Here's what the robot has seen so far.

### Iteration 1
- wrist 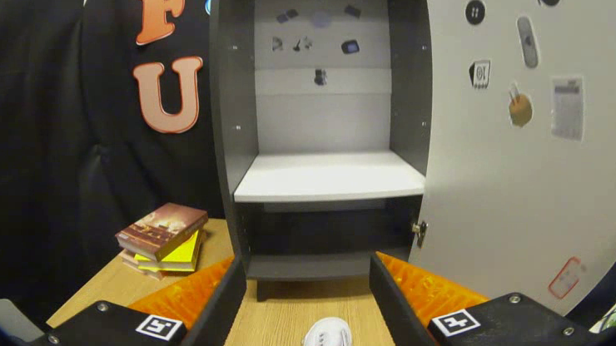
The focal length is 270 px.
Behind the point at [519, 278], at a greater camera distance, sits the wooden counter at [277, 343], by 215 mm.
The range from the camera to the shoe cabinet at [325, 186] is 451 mm.
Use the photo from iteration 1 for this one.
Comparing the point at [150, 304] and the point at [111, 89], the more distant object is the point at [111, 89].

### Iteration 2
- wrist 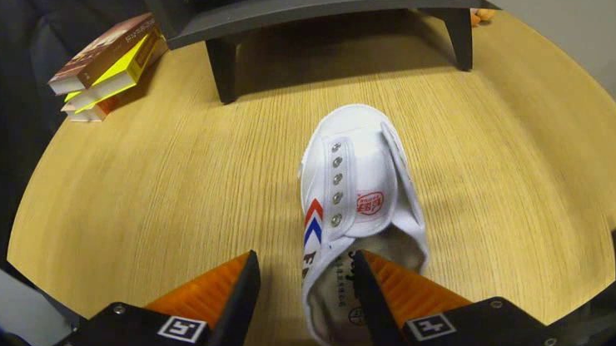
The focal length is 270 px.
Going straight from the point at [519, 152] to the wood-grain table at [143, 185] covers 397 mm.
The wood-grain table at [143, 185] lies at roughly 268 mm from the camera.
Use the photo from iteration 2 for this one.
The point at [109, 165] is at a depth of 301 mm.
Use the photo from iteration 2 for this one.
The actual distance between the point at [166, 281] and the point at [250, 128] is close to 198 mm.
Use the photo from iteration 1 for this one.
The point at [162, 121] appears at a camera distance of 824 mm.
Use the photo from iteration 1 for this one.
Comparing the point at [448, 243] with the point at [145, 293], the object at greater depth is the point at [145, 293].
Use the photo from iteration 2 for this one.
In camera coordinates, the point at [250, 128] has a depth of 286 mm.
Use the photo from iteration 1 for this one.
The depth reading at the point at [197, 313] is 92 mm.
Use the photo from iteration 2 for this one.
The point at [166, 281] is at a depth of 203 mm.
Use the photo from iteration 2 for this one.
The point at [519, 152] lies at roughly 208 mm from the camera.
